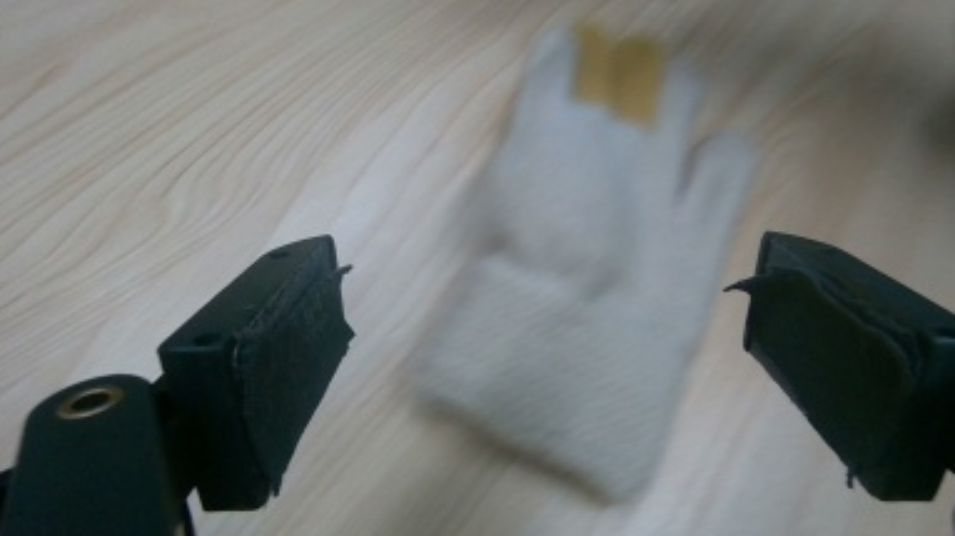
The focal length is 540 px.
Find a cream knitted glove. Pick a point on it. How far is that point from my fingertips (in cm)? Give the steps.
Where the fingertips would meet: at (535, 256), depth ~ 10.8 cm
Cream knitted glove: at (557, 355), depth ~ 19.4 cm
Ahead = object depth - fingertip depth = 19.4 - 10.8 = 8.6 cm
Right of the fingertips ~ 1.2 cm
Down from the fingertips ~ 3.2 cm
Total distance = sqrt(ahead**2 + right**2 + down**2) = sqrt(8.6**2 + 1.2**2 + 3.2**2) = 9.3 cm
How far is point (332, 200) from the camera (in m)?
0.205
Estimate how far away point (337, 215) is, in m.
0.202
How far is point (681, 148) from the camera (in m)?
0.271
